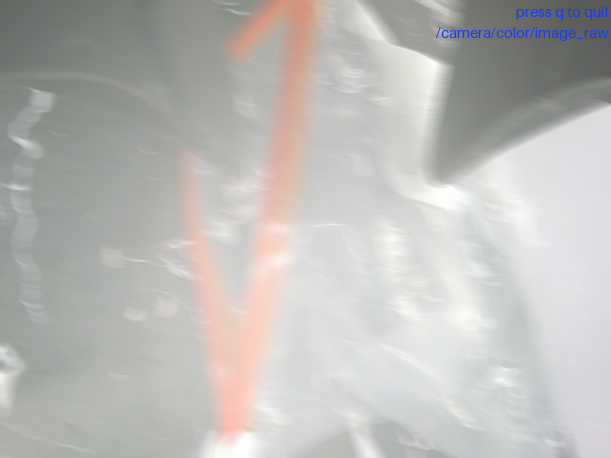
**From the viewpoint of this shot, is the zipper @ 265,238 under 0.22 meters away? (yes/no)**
yes

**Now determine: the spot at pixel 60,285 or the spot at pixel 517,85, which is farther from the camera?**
the spot at pixel 60,285

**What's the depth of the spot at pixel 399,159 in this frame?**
0.149 meters

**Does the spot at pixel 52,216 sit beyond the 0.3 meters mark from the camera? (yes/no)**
no

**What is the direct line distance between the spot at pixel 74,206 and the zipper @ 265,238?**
0.084 meters

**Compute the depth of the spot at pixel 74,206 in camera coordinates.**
0.161 meters

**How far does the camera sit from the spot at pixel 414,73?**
0.163 meters

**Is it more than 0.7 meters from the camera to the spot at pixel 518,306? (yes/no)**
no

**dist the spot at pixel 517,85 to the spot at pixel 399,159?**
0.074 meters

